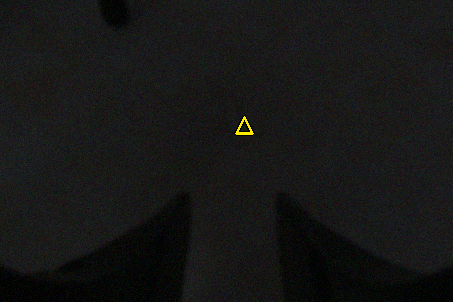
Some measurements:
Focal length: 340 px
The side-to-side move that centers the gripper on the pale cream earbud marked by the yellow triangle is 0.2 inches to the right.
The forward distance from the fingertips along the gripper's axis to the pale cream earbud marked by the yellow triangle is 3.3 inches.
